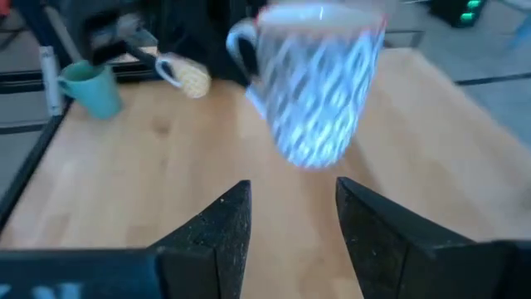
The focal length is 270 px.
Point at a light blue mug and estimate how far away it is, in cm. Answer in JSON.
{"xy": [87, 82], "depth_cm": 51.9}
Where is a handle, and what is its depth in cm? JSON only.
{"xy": [168, 78], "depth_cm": 62.7}
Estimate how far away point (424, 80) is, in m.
0.421
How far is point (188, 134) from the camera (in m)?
0.551
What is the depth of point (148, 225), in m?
0.412
